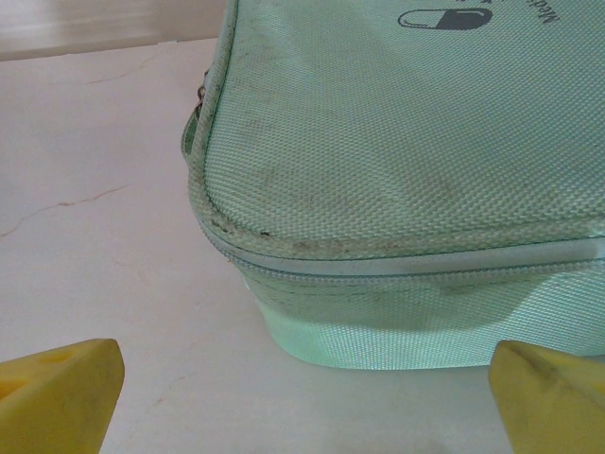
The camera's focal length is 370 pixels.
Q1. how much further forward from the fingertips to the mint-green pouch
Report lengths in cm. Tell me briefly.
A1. 4.2 centimeters more.

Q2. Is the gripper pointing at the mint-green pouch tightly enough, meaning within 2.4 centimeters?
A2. No

